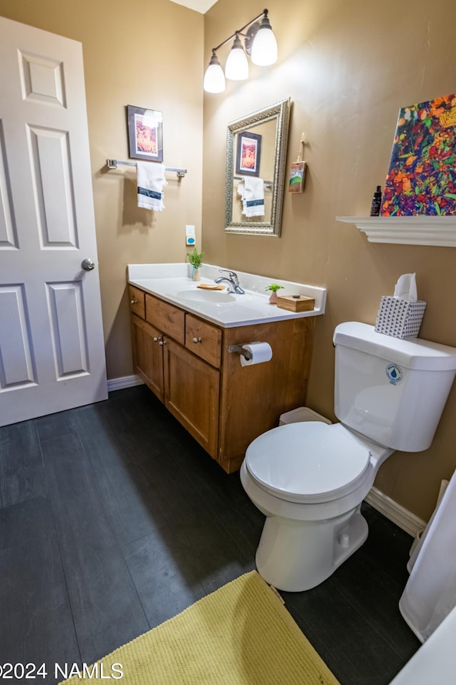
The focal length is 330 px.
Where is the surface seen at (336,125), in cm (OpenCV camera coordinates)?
(46, -93, 139)

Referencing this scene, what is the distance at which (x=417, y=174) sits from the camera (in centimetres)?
112

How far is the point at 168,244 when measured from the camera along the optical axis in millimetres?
2317

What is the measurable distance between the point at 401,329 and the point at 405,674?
0.94 m

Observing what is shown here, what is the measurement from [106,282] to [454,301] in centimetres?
190

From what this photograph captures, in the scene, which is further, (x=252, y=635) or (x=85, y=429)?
(x=85, y=429)

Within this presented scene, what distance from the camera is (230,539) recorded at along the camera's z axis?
52.2 inches

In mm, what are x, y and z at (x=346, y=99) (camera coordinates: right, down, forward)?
(485, -995, 1339)

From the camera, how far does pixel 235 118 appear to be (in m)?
1.93

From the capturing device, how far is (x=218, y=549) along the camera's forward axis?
1289 mm

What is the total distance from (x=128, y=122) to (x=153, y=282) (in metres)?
0.95

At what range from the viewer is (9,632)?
102 centimetres

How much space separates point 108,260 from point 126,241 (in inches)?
6.9

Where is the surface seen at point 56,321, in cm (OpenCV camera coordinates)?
(-102, -13, 198)

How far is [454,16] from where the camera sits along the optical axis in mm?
1002

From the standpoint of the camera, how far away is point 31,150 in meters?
1.69

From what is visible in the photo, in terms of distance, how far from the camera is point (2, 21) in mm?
1487

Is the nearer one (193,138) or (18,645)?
(18,645)

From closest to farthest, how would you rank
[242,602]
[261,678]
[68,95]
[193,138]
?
[261,678] → [242,602] → [68,95] → [193,138]

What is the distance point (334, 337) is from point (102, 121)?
5.93 feet

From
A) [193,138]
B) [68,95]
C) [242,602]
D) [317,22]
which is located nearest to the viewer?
[242,602]

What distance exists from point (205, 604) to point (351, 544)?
1.91 feet

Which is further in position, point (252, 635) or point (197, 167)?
point (197, 167)
